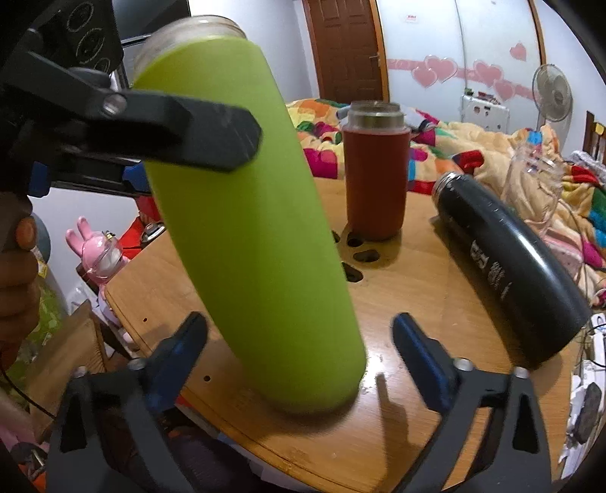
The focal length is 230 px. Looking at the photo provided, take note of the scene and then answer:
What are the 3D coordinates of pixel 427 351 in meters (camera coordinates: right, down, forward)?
(0.051, 0.039, 0.076)

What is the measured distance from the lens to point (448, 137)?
559 mm

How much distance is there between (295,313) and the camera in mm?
79

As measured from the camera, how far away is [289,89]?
80.10 inches

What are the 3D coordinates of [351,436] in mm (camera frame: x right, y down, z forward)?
(31, 105, 100)

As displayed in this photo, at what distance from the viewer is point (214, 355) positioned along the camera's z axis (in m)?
0.15

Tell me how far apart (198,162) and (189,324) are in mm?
68

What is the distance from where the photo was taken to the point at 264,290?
75mm

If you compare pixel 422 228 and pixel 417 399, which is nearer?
pixel 417 399

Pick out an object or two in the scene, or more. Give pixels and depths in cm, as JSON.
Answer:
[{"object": "bench", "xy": [417, 303], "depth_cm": 16.3}, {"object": "green cup", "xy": [250, 212], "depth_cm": 6.9}]

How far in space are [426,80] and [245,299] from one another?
2228 mm

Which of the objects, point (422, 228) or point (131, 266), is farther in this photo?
point (131, 266)

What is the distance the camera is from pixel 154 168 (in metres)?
0.07

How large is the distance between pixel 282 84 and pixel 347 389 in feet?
8.34

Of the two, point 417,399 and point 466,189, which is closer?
point 417,399

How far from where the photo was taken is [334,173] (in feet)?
1.69

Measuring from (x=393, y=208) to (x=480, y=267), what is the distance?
9.8 centimetres

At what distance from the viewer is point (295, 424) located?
4.37 inches
